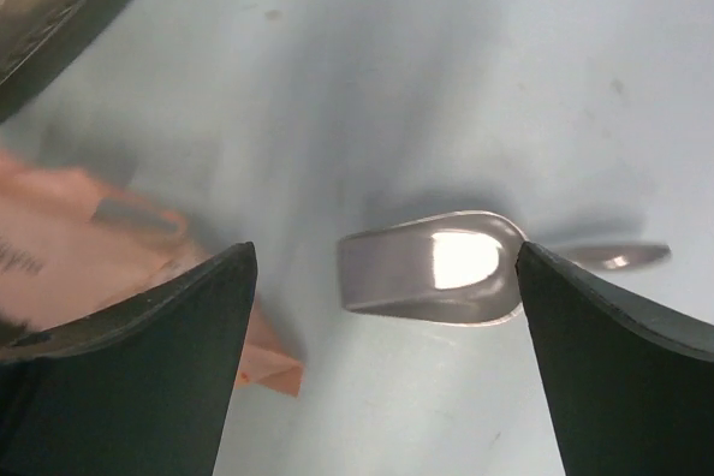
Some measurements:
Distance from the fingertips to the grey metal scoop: 22.6 cm.
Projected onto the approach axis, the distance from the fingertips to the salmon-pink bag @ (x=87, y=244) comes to 7.5 cm.
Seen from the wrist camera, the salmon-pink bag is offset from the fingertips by 18.2 cm to the left.
